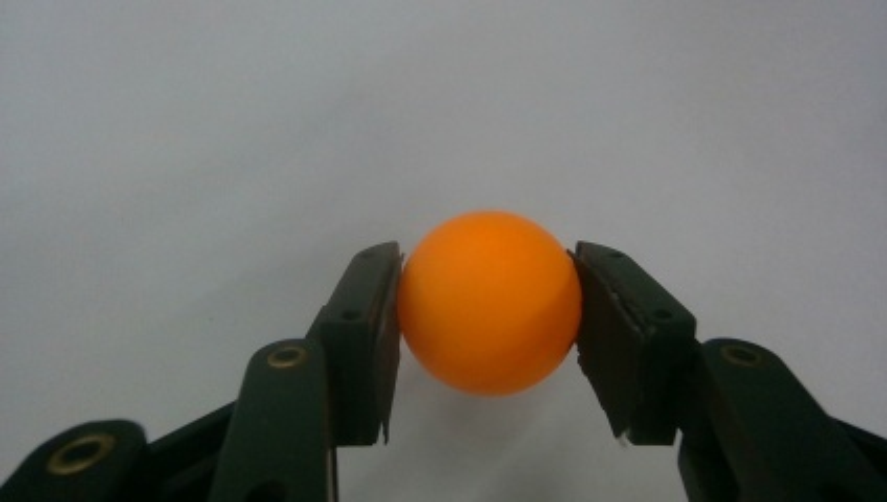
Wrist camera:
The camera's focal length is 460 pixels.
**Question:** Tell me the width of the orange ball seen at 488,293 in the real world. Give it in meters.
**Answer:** It's about 0.036 meters across.

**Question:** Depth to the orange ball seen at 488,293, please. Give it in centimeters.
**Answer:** Roughly 7.6 centimeters.

